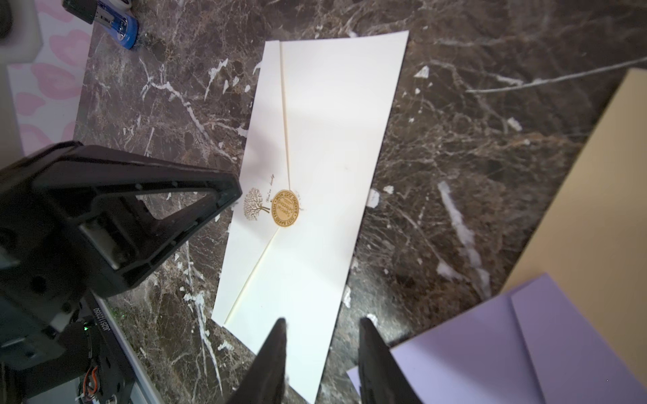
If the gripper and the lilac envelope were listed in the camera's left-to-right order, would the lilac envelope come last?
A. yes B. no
A
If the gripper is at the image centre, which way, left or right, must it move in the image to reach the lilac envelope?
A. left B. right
B
